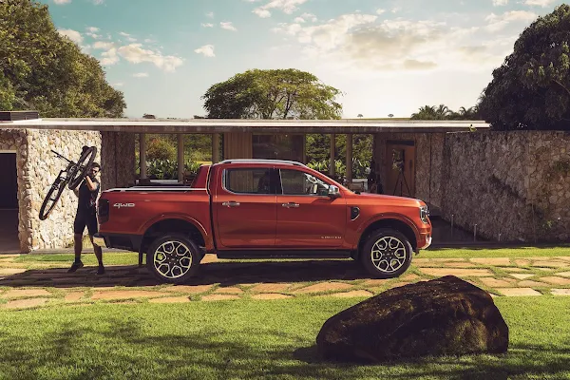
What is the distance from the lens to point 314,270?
883 centimetres

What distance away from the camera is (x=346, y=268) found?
8930mm

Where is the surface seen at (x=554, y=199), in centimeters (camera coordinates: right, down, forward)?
(659, 24, 1196)

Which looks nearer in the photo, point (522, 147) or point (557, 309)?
point (557, 309)

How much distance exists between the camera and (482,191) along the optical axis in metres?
13.7

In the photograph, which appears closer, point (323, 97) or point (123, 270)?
point (123, 270)

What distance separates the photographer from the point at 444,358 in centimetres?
459

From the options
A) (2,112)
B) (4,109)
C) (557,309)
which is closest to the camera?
(557,309)

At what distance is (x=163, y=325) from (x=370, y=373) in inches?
101

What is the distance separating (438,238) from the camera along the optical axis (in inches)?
519

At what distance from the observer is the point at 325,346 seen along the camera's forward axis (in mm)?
4672

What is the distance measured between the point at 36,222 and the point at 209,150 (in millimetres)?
46169

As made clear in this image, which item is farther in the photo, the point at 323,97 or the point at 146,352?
the point at 323,97

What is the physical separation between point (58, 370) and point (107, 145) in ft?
41.9

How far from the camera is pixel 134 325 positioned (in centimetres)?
563

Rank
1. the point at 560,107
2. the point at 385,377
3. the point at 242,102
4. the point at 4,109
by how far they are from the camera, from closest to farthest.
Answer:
the point at 385,377 < the point at 560,107 < the point at 4,109 < the point at 242,102

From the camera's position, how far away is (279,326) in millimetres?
5664

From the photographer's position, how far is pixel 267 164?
8219mm

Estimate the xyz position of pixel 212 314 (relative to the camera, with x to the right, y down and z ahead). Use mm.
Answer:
(-914, 1571, 6145)

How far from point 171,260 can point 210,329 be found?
2.62 meters

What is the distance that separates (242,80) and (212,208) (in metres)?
48.0

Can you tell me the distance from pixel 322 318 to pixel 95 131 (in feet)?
35.6

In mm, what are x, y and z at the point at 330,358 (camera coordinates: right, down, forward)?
(432, 1614, 4676)
